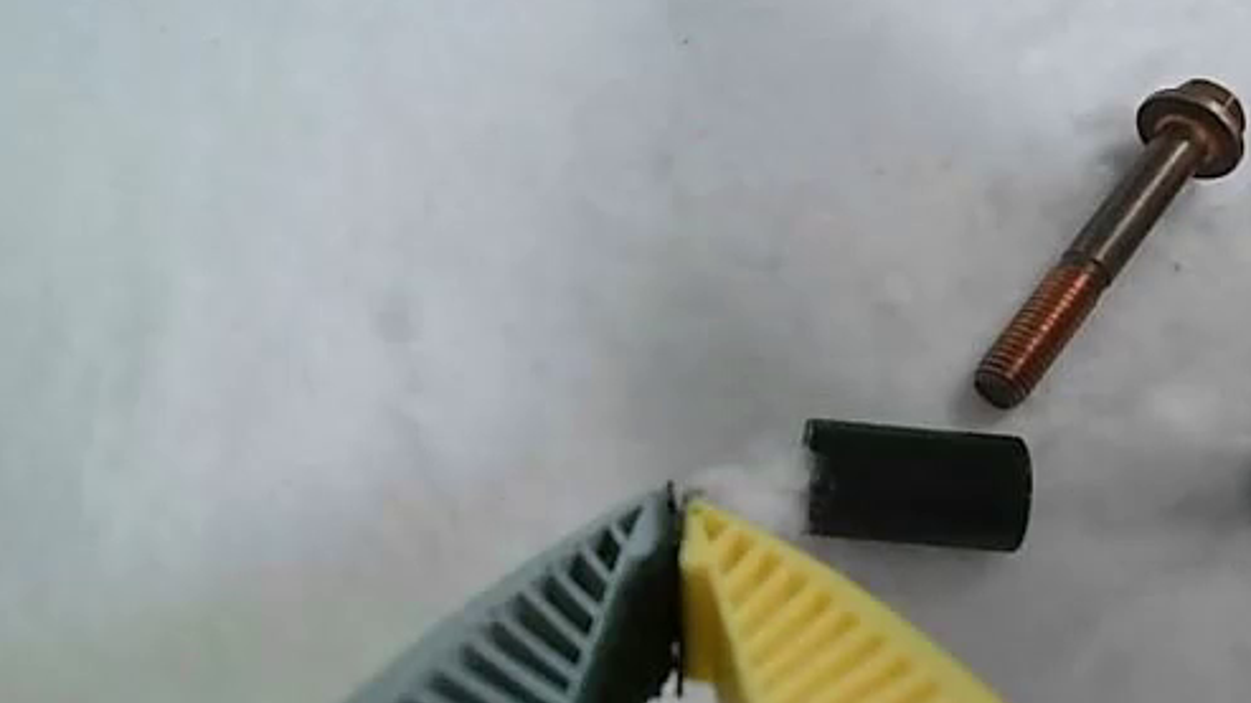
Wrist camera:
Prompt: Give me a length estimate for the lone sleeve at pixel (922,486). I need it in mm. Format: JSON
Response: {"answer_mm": 33}

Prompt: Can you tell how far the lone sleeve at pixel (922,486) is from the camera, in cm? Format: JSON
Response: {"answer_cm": 16.8}

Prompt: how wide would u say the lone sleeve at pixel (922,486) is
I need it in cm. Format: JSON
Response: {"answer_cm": 1.7}

